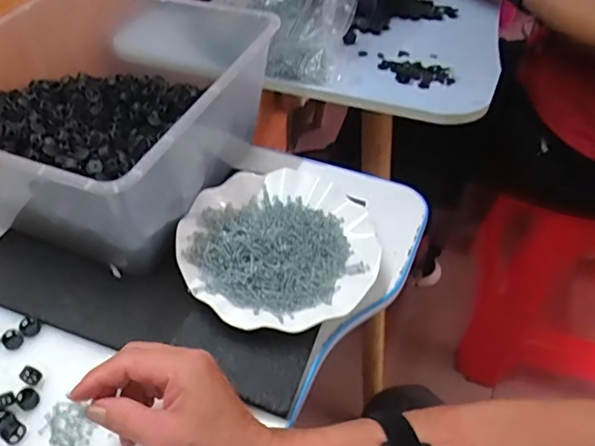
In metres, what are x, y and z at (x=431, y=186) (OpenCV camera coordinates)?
(0.301, -0.083, 1.256)

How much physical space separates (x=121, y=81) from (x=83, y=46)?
0.101 meters

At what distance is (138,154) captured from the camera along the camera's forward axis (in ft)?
1.647

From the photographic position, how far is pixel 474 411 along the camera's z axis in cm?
38.2

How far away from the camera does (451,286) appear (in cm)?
133.8

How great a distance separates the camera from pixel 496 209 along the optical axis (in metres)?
1.315

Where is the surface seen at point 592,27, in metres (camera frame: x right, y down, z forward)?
(0.332, -0.224, 0.651)

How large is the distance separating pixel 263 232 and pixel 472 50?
373 mm

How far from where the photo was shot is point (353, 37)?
70.1 centimetres

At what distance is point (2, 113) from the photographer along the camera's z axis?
50.1 centimetres

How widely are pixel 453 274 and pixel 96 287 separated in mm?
1043

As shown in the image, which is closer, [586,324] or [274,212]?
[274,212]

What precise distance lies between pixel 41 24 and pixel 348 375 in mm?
915

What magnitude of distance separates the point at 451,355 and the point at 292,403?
35.16 inches

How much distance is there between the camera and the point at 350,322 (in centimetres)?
47.9

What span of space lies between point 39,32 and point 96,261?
329 mm

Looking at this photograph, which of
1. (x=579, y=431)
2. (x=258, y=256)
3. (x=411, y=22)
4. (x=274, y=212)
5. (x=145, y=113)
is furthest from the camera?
(x=411, y=22)

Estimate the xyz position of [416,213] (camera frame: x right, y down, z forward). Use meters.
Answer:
(0.124, -0.010, 0.579)

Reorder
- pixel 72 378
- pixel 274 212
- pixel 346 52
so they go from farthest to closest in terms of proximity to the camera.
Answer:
pixel 346 52 > pixel 274 212 > pixel 72 378

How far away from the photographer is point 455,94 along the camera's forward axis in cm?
61.1

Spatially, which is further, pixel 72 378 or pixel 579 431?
pixel 72 378

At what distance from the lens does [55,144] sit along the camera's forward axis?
0.489 metres

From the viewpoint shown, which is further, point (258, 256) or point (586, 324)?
point (586, 324)
